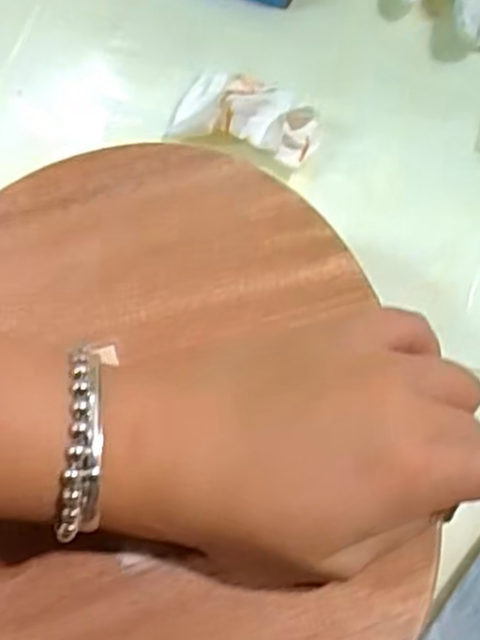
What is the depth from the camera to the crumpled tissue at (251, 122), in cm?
37.0
